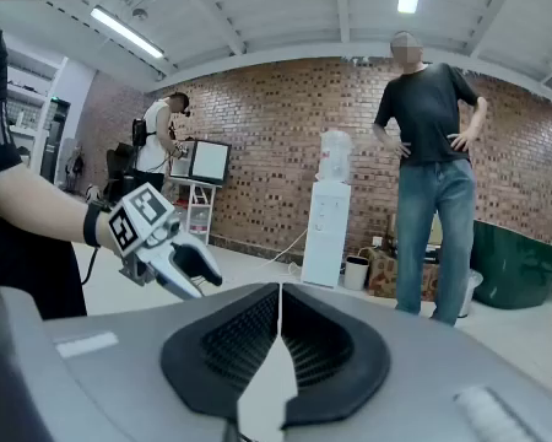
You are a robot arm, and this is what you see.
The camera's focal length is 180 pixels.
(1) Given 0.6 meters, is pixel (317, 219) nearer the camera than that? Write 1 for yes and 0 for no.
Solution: 0
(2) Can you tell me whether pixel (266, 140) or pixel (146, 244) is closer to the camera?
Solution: pixel (146, 244)
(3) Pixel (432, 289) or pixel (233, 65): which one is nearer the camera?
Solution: pixel (432, 289)
